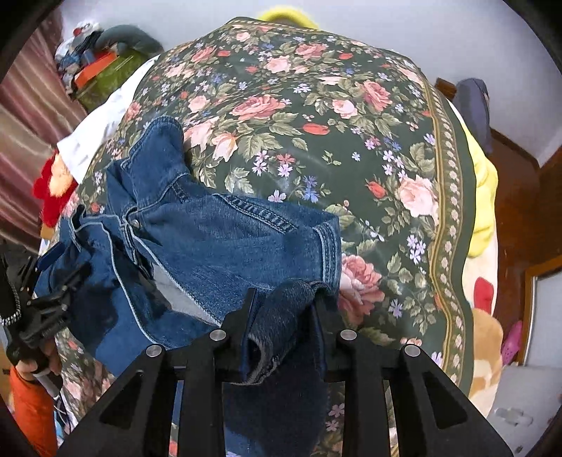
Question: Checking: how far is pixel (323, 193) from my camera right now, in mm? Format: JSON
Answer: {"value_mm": 181}

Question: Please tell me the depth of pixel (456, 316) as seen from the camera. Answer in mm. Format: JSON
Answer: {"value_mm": 144}

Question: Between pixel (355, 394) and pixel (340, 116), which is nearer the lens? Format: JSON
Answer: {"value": "pixel (355, 394)"}

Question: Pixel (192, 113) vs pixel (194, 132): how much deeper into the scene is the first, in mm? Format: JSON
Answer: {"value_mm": 124}

